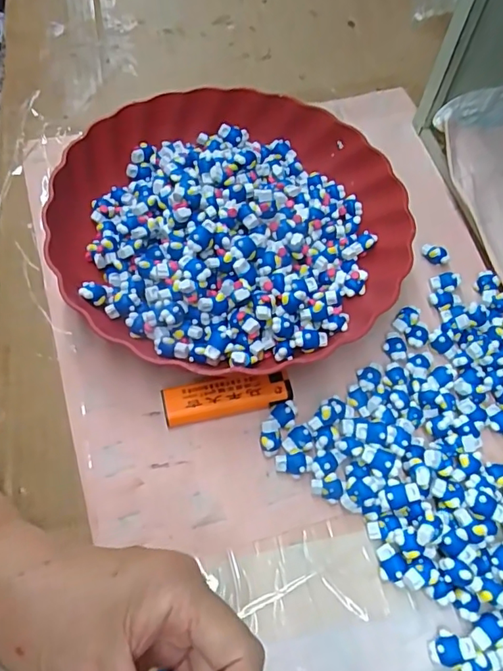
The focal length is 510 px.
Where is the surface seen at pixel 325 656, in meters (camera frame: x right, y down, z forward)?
(0.038, 0.164, 0.259)

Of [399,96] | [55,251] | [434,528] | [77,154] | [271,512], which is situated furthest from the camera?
[399,96]

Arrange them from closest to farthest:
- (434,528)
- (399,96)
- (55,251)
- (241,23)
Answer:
1. (434,528)
2. (55,251)
3. (399,96)
4. (241,23)

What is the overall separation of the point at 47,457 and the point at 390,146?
39.7 cm

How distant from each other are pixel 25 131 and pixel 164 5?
29.0 centimetres

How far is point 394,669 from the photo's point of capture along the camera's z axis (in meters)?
0.260

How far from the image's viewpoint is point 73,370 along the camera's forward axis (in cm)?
33.2

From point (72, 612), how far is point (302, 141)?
363 millimetres

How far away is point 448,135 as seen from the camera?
43.2cm

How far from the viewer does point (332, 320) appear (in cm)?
33.5

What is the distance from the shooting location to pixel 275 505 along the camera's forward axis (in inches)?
11.66

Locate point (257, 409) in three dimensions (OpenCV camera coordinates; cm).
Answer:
(0.4, 4.7, 32.1)

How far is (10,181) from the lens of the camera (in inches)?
16.29

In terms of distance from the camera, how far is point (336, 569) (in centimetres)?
28.1

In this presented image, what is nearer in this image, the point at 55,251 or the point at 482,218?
the point at 55,251

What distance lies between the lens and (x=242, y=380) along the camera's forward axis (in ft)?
1.048

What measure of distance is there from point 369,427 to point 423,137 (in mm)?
302

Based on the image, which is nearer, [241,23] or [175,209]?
[175,209]

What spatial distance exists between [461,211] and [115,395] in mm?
314

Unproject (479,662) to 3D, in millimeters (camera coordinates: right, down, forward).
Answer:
(114, 164, 254)

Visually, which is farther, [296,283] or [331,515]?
[296,283]

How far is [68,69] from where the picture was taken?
482mm

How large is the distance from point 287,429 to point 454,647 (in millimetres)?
141
